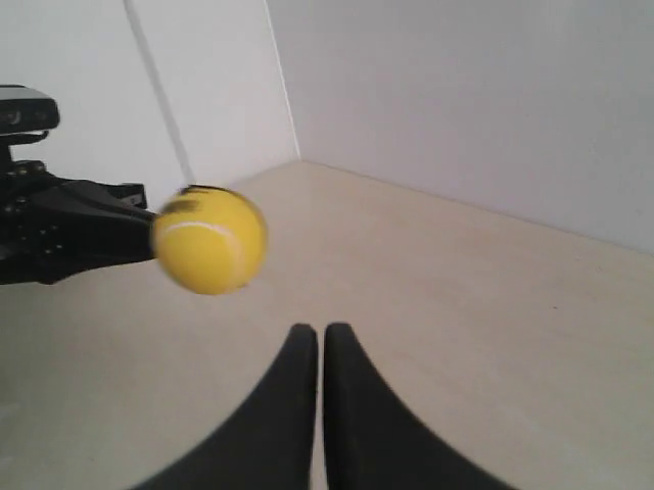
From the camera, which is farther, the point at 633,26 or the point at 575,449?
the point at 633,26

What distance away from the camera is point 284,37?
3.113 feet

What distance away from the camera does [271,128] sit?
102.9cm

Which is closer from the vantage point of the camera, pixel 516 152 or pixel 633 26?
pixel 633 26

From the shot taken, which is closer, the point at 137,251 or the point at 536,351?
the point at 137,251

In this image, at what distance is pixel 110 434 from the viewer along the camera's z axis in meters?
0.434

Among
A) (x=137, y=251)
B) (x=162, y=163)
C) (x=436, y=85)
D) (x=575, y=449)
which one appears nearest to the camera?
(x=137, y=251)

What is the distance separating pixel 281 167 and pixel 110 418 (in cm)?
74.6

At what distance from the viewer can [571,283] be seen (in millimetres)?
518

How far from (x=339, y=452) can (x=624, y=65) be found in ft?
1.709

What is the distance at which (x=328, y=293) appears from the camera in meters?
0.582

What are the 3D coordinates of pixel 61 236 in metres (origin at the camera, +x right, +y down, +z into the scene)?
(-0.137, 0.008, 0.264)

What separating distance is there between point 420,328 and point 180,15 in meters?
0.666

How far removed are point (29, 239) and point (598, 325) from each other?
0.443 meters

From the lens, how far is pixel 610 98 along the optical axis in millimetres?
501

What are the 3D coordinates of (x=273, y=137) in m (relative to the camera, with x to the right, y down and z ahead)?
(-0.108, -0.175, 1.039)

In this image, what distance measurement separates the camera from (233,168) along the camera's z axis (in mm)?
1013

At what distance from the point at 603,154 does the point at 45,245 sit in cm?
52.0

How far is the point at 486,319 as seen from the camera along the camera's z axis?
488 millimetres

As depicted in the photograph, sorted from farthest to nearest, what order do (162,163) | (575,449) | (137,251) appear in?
(162,163)
(575,449)
(137,251)

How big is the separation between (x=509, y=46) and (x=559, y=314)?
0.989 feet

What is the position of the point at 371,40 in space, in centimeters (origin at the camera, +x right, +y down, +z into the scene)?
(6.8, -27.1, 75.5)

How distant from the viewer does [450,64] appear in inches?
25.83
